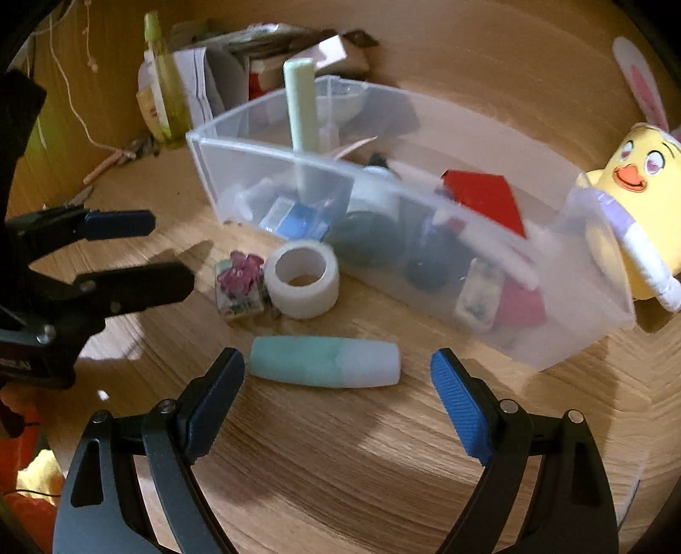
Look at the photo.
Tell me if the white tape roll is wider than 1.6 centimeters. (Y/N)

Y

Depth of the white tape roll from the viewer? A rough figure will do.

approximately 15 centimeters

